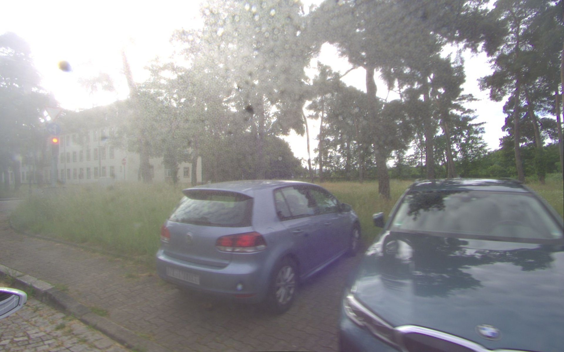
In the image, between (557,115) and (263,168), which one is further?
(557,115)

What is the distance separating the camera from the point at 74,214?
293 inches

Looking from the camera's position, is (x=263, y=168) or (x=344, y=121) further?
(x=344, y=121)

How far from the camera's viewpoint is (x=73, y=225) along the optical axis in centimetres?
684

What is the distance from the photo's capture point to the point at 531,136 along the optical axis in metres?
43.5

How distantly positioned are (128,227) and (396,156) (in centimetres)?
838

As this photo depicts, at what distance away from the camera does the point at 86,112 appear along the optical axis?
18076mm

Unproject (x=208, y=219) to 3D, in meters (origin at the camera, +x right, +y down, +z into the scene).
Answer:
(-0.87, 0.43, 3.39)

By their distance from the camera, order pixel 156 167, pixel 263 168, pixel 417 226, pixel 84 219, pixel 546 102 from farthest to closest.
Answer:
1. pixel 156 167
2. pixel 546 102
3. pixel 263 168
4. pixel 84 219
5. pixel 417 226

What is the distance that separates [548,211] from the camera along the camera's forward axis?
107 inches

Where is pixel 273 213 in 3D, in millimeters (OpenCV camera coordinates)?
(-100, 361, 3380)

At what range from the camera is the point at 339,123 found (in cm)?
5081

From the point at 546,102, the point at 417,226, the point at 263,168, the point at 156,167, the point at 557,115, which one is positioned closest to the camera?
the point at 417,226

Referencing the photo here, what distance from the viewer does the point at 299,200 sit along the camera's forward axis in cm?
395

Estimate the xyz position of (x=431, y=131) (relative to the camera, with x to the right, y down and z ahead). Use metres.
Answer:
(10.75, -3.47, 20.79)

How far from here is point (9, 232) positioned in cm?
834

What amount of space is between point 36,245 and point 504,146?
175 ft

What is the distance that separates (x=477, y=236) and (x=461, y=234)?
22cm

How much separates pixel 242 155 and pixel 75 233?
54.4ft

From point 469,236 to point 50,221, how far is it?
31.6 ft

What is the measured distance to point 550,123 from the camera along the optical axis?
3893 centimetres

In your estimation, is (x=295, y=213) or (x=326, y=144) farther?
(x=326, y=144)

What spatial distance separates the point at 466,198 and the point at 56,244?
314 inches
